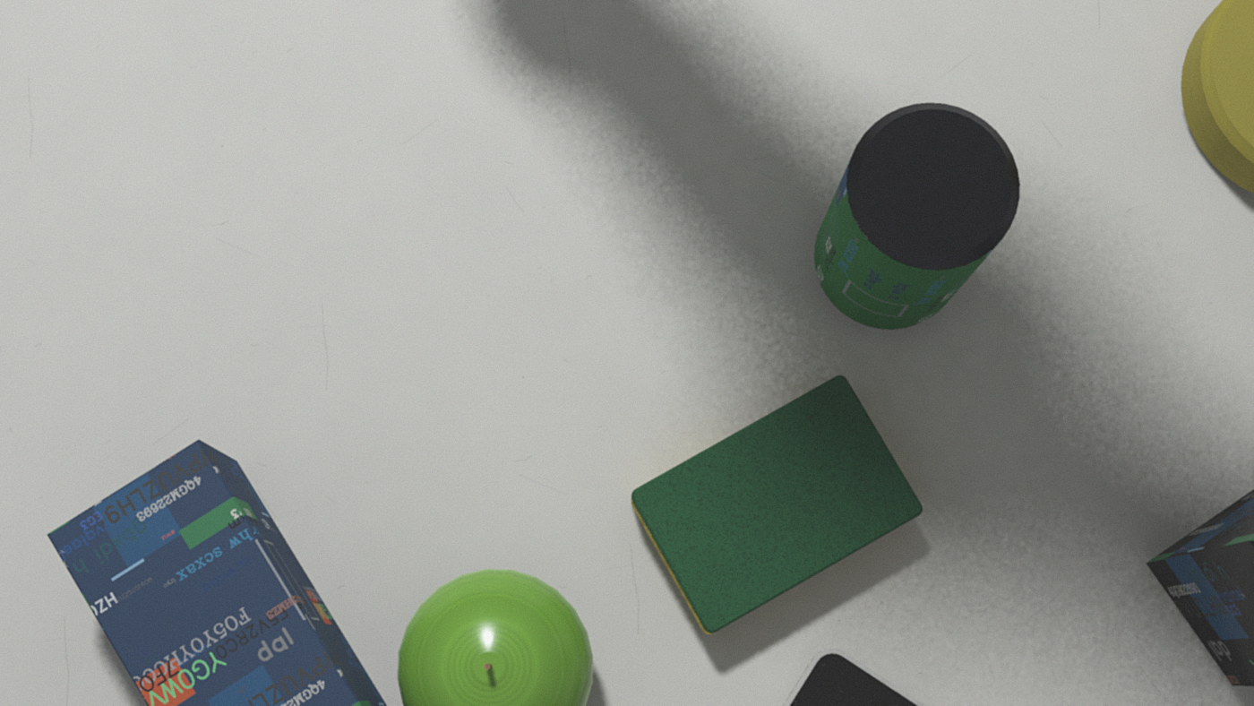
The depth of point (488,571) is 70.0 centimeters.
The distance separating the can located at (915,214) and the sponge located at (775,503) is roughly 14.5 centimeters.
The depth of the sponge located at (775,503) is 72.3 centimeters.
The Euclidean distance from point (1244,636) to point (819,369) measures 20.7 centimeters.
From the lens, the can located at (915,214) is about 65.0 centimeters away.
Ranking point (931,130) and point (237,337) by depth, the farther comes out as point (237,337).
distance from point (237,337) to point (931,130) is roughly 31.8 centimeters
